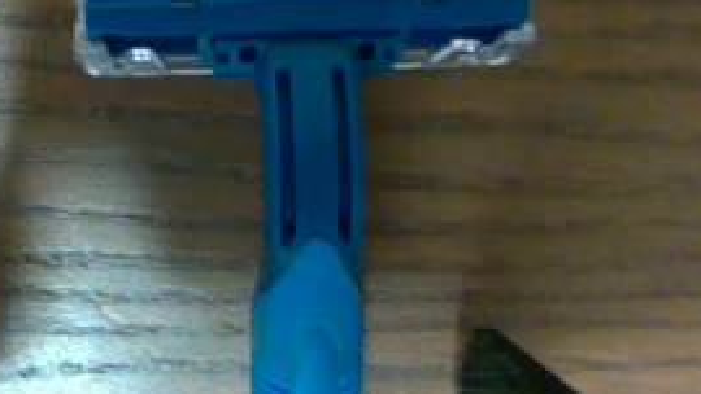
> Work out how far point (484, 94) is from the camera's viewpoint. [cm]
9.3 centimetres.
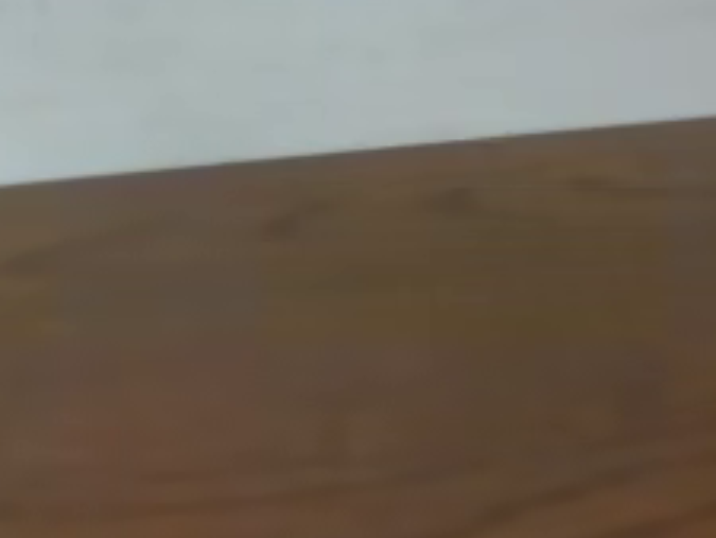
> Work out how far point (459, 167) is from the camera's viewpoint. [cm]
58.2 centimetres.
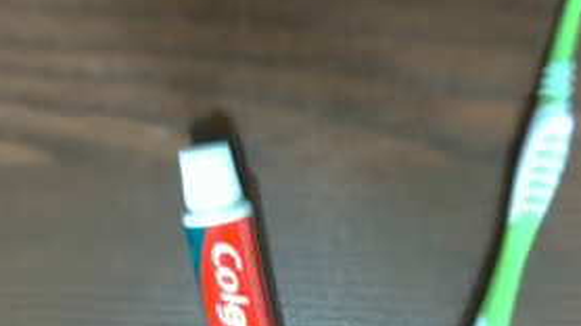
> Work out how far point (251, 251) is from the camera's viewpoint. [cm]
20.6 centimetres.
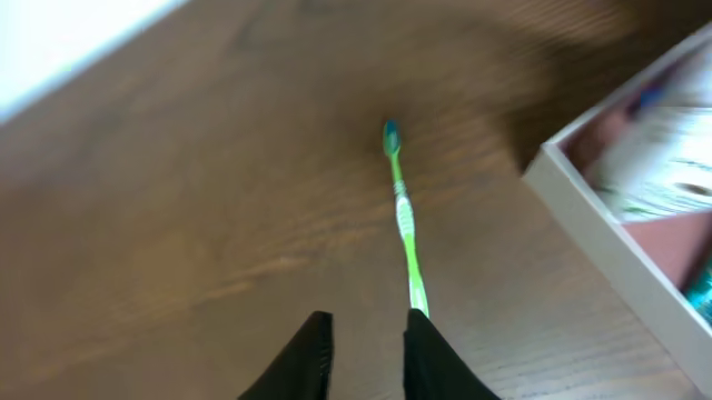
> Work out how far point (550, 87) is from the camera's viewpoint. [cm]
30.0 centimetres.
